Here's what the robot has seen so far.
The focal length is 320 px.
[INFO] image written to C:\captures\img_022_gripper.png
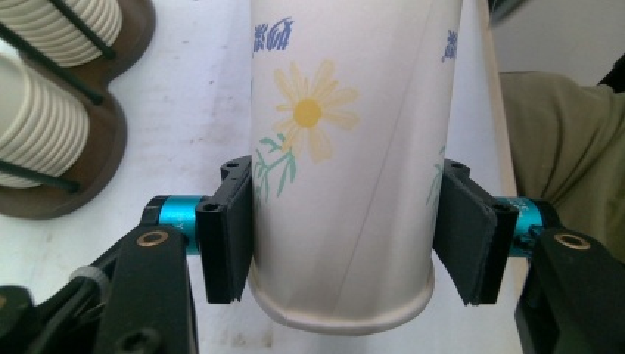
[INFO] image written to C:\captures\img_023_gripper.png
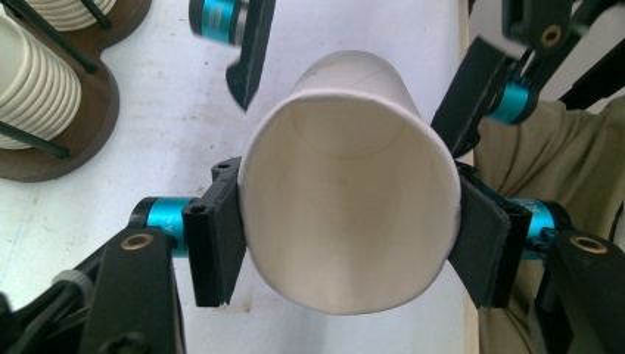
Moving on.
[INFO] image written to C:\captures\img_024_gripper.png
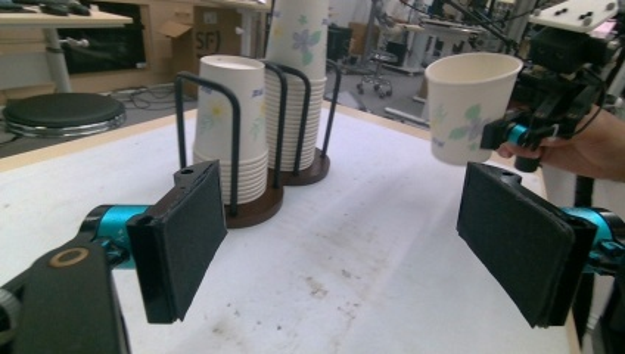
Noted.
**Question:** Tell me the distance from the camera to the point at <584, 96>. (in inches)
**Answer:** Approx. 10.2 in

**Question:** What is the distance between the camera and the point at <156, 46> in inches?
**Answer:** Approx. 106.2 in

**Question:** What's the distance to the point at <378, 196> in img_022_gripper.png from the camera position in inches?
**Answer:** Approx. 3.0 in

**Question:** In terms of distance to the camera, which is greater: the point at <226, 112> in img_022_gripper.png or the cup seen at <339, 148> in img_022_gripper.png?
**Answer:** The point at <226, 112> in img_022_gripper.png

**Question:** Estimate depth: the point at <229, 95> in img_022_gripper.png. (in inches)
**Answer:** Approx. 9.2 in

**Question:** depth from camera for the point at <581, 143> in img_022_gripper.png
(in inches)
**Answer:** Approx. 11.0 in

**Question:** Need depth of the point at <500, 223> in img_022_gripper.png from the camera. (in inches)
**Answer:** Approx. 2.6 in

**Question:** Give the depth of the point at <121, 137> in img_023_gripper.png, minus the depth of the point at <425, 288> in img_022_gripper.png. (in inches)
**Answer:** 5.5 in

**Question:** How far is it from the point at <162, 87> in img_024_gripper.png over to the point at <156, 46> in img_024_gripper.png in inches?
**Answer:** Approx. 13.3 in

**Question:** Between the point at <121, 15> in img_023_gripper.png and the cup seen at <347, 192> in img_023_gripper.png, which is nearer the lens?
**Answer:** The cup seen at <347, 192> in img_023_gripper.png

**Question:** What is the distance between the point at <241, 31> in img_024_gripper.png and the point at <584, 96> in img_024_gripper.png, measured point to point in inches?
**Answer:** Approx. 99.4 in

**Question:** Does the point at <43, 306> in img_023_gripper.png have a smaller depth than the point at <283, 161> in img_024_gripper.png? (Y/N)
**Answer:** Y

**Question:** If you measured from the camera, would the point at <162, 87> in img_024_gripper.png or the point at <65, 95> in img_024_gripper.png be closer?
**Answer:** The point at <65, 95> in img_024_gripper.png

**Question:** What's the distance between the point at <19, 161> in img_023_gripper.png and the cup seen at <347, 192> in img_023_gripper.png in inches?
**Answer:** Approx. 8.9 in

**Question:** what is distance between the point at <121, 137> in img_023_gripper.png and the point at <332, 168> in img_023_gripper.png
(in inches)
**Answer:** Approx. 7.0 in

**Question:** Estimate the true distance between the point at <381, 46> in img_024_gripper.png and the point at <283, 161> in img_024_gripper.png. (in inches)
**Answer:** Approx. 165.0 in

